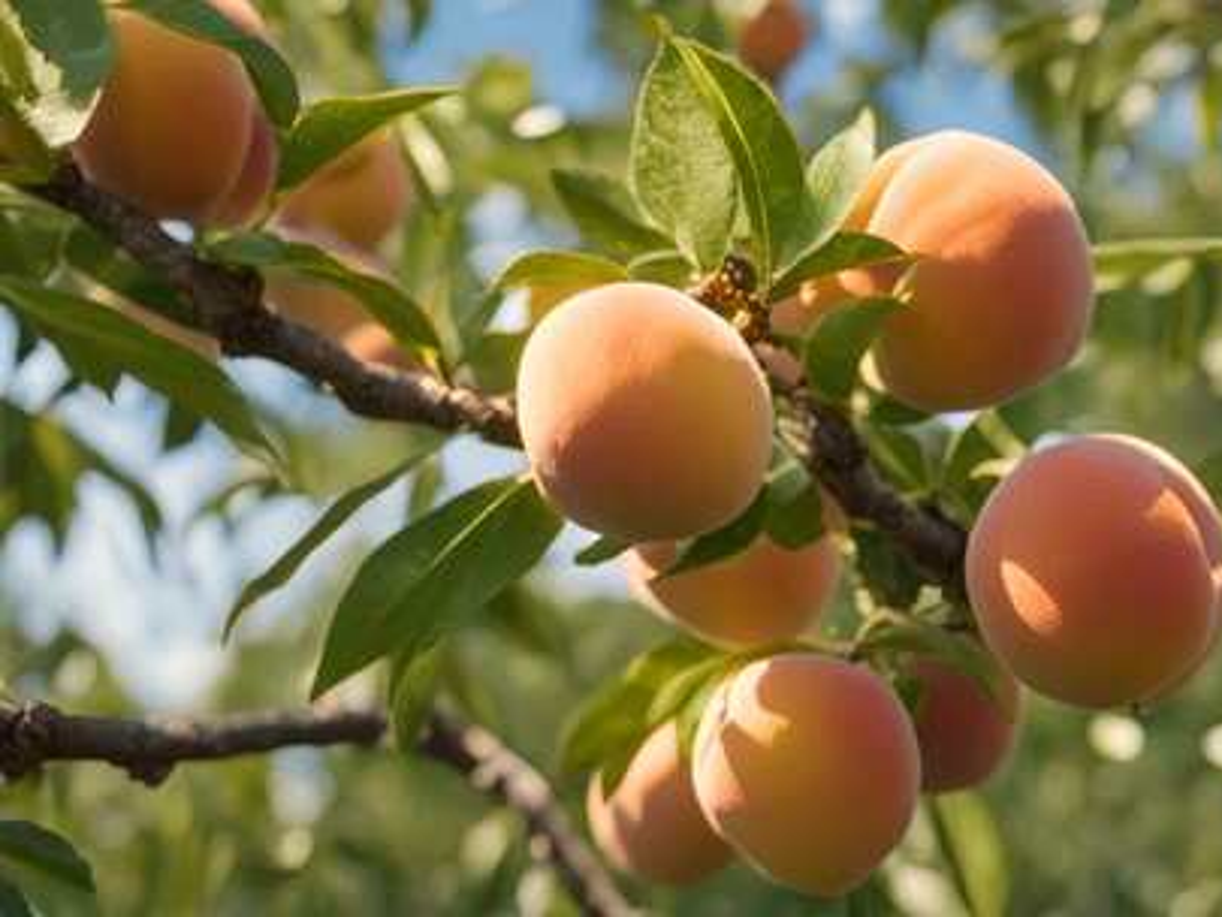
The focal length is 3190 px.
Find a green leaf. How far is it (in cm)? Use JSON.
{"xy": [435, 574], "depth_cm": 78.9}
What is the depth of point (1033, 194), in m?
0.77
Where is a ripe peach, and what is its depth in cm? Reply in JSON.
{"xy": [973, 269], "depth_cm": 76.3}
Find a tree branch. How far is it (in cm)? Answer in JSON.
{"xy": [472, 408], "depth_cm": 80.6}
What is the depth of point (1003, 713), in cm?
85.5
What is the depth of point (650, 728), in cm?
90.0
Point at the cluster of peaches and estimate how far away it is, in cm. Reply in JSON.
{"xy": [1036, 544], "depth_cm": 75.4}
